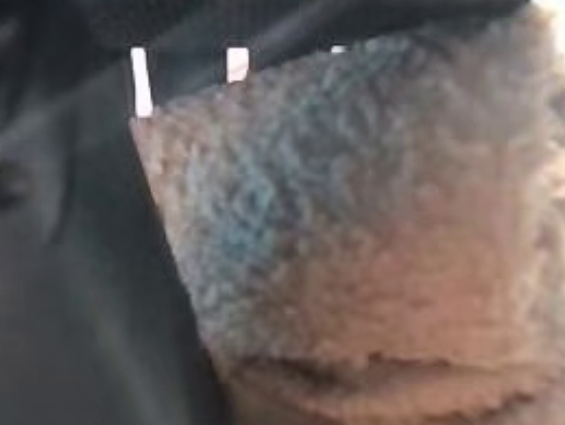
Find the distance between point x=219, y=110 and the camera.
a: 2 centimetres
b: 8 centimetres
c: 4 centimetres
d: 17 centimetres
b
How much is the distance from point x=155, y=103 to point x=319, y=199?
a: 1 centimetre
b: 2 centimetres
c: 9 centimetres
d: 4 centimetres
b
Judge whether point x=136, y=195 lies more than 10 centimetres away from the camera.
a: Yes
b: No
b
Tell me if point x=319, y=199 is beyond 5.1 centimetres from the camera.
a: Yes
b: No
a
Report the depth value at point x=553, y=249.
a: 12 centimetres
b: 8 centimetres
b
What distance is point x=29, y=389 from the camera at?
a: 25 centimetres
b: 7 centimetres
c: 13 centimetres
d: 3 centimetres
b
What distance is point x=155, y=103 from the camera at?
a: 8 centimetres
b: 2 centimetres
c: 4 centimetres
a
Does the gap between the lens and point x=387, y=273 exceed 3 centimetres?
a: Yes
b: No
a
